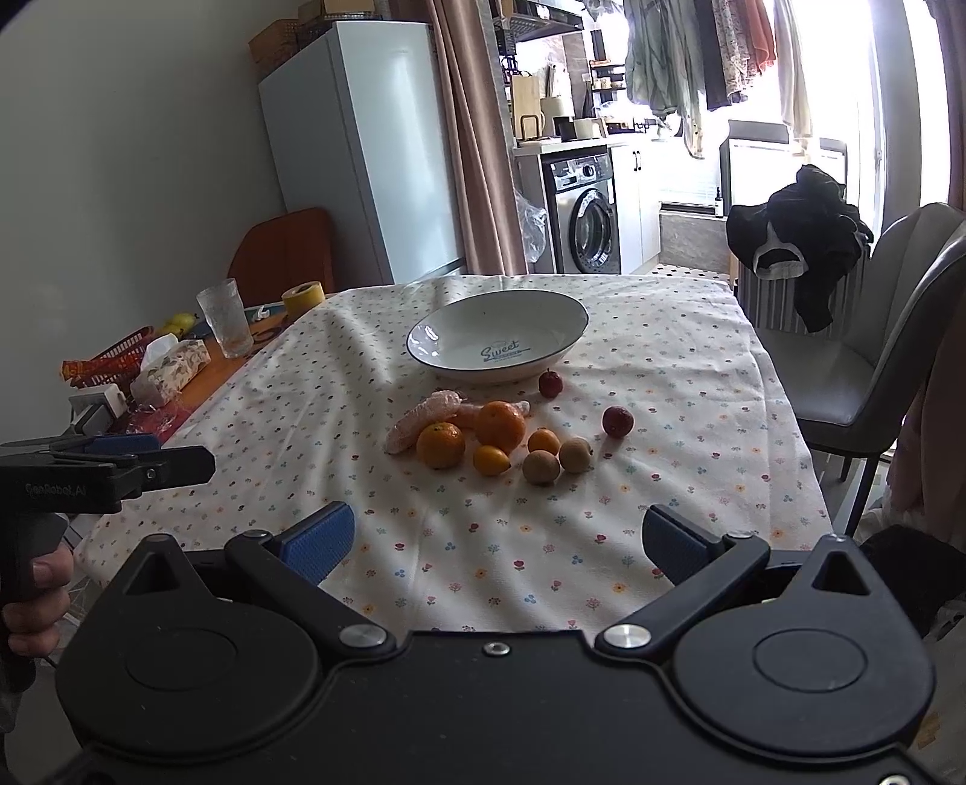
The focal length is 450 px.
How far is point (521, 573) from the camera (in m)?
0.27
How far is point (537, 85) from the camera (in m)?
1.63
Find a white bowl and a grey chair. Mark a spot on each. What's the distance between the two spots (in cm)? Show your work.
White bowl: at (497, 336), depth ≈ 54.4 cm
Grey chair: at (875, 337), depth ≈ 80.7 cm
Difference in the image plane ≈ 93.5 cm
Depth difference = 80.7 - 54.4 = 26.3 cm
Straight-line distance = √(difference in the image plane² + depth difference²) = √(93.5² + 26.3²) = 97.1 cm
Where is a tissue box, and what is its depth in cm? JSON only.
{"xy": [172, 367], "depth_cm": 59.0}
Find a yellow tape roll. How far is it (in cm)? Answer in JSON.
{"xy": [301, 298], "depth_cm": 75.0}
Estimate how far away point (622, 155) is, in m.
2.13
